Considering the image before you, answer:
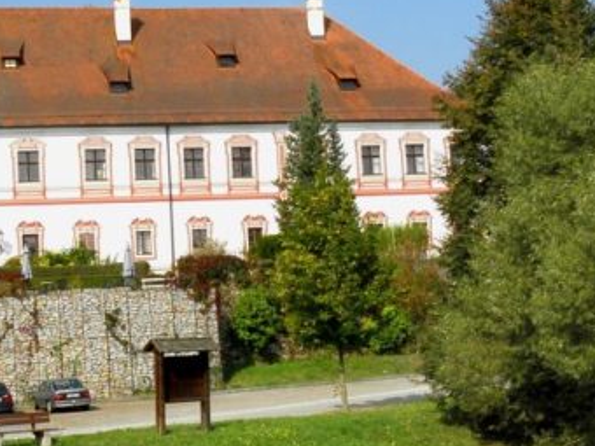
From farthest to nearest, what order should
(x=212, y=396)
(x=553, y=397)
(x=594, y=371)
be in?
(x=212, y=396)
(x=553, y=397)
(x=594, y=371)

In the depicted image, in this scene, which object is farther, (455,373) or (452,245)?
(452,245)

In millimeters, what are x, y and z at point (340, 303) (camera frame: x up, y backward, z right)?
(-1862, -30775, 967)

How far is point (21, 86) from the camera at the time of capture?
2015 inches

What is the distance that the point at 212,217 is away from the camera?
5210cm

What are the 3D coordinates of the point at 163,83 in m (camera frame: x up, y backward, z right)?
(5.62, -52.92, -5.39)

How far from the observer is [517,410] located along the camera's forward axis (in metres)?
25.7

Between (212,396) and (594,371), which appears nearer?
(594,371)

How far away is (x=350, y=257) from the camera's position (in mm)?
31322

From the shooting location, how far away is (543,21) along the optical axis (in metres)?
29.8

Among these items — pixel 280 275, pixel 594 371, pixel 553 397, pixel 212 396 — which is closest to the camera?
pixel 594 371

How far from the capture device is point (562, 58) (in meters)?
28.1

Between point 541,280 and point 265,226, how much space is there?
3068cm

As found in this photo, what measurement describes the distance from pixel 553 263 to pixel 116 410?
1734 cm

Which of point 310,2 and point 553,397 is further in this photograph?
point 310,2

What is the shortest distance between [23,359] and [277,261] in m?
10.5

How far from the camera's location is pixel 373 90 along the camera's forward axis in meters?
55.0

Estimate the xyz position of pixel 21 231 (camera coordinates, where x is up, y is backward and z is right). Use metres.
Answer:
(-0.33, -50.01, -10.57)

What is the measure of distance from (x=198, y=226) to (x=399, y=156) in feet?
28.5

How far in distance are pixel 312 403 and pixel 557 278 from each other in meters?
13.9

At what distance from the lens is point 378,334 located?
136 ft

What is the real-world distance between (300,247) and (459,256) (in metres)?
3.77

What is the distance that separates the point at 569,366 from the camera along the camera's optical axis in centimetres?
2055
